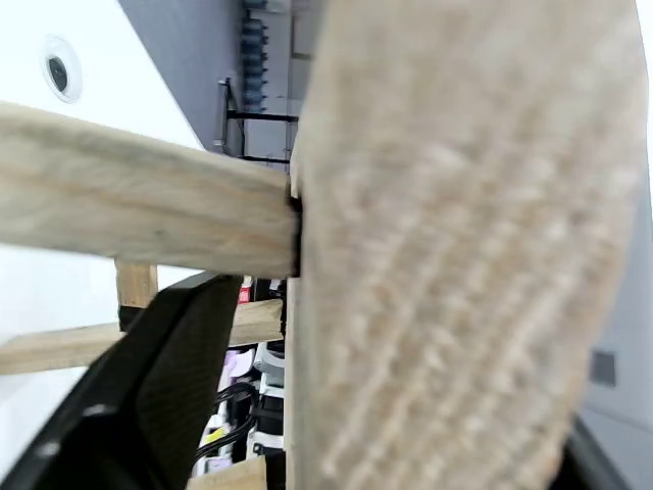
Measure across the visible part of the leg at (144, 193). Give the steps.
True size ≈ 2.0 cm
Opposite edges: (135, 262), (152, 138)
Apparent size = √((152 − 135)² + (262 − 138)²) = 125 px
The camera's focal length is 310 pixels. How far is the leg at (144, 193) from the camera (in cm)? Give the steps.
Distance = focal length × true size ÷ apparent size = 310 × 2.0 ÷ 125 = 5.0 cm
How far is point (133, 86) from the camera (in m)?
0.400
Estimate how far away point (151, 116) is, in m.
0.451
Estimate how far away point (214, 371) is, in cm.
8.1
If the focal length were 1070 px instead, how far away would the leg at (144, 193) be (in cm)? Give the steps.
Distance = focal length × true size ÷ apparent size = 1070 × 2.0 ÷ 125 = 17.1 cm
